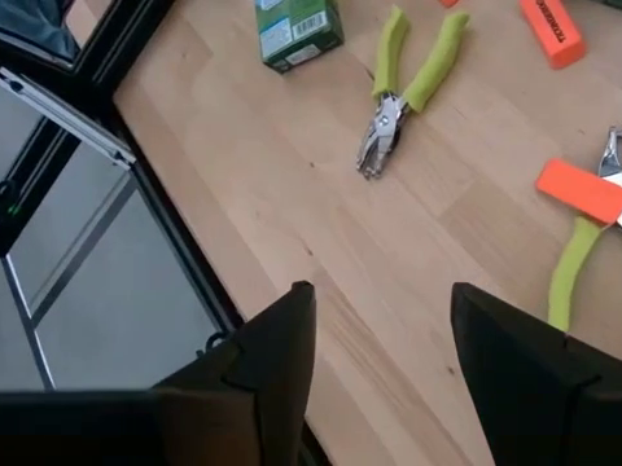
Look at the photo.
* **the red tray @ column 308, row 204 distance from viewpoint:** No red tray in view.
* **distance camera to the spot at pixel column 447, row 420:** 0.277 m.
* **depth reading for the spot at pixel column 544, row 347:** 0.067 m.
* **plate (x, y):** Not in this picture.
